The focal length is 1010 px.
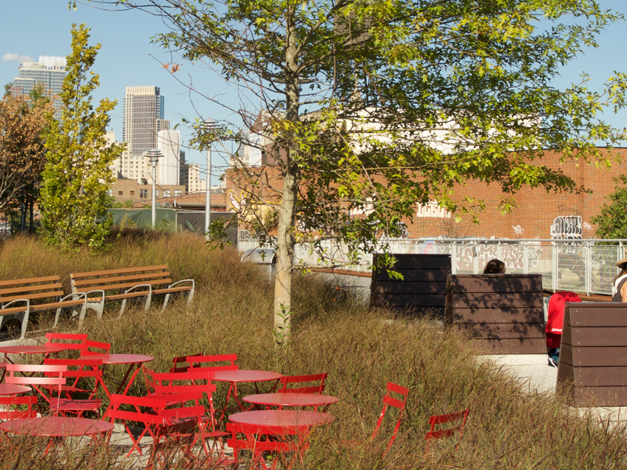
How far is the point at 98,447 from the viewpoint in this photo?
4.88 metres

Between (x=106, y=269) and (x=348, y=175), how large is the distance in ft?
26.4

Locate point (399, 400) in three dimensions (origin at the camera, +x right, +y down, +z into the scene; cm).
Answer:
(58, 112, 688)

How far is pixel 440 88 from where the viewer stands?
11.3 metres

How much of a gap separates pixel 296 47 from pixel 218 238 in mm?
11242

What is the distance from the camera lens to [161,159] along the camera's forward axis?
1623 inches

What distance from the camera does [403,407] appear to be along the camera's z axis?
7.07m

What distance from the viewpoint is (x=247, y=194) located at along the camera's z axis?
458 inches

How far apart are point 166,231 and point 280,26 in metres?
15.5

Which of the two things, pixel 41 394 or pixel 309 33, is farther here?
pixel 309 33

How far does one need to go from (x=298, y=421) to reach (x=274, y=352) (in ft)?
12.1

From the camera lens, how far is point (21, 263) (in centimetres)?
1658

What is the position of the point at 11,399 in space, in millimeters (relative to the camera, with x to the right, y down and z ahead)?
(-2135, 1159, 7097)

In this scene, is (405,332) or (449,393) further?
(405,332)

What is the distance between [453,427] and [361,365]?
7.99 ft

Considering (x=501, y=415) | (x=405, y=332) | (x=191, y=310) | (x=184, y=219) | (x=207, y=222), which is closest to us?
(x=501, y=415)

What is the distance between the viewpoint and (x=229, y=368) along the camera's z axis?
848 centimetres

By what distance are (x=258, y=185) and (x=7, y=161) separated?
1083 inches

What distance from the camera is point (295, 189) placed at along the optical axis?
11.5 metres

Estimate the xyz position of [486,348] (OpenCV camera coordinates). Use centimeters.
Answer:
(213, 140, 1260)

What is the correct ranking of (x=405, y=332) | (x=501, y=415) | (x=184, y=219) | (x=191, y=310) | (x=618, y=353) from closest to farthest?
1. (x=501, y=415)
2. (x=618, y=353)
3. (x=405, y=332)
4. (x=191, y=310)
5. (x=184, y=219)

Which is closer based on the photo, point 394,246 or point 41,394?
point 41,394

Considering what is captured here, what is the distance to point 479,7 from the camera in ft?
35.4
